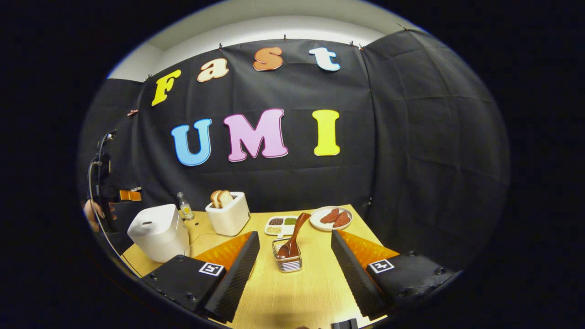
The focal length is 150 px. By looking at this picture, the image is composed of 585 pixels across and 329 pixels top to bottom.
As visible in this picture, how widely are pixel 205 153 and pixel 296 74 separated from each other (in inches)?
32.46

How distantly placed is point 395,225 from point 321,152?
75.9 centimetres

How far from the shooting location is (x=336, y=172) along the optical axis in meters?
0.897

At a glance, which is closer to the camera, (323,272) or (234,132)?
(323,272)

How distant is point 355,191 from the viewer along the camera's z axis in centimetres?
93.5

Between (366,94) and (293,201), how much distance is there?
38.87 inches

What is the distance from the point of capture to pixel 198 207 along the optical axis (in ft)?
2.818

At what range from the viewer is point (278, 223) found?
0.668 m

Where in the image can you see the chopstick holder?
(288, 262)

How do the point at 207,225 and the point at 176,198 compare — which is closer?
the point at 207,225

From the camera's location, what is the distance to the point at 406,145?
68.3 centimetres

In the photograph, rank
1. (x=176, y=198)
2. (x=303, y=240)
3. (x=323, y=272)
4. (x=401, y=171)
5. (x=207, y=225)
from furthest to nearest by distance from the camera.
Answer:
(x=176, y=198), (x=401, y=171), (x=207, y=225), (x=303, y=240), (x=323, y=272)

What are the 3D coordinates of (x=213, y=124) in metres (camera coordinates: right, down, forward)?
(-0.501, -0.305, 0.783)

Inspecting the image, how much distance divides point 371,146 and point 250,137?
2.599 feet

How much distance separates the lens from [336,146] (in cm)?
87.1

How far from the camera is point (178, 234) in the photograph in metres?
0.364

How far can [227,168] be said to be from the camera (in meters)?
0.839

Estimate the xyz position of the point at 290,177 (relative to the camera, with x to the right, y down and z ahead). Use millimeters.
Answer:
(-18, 66, 878)
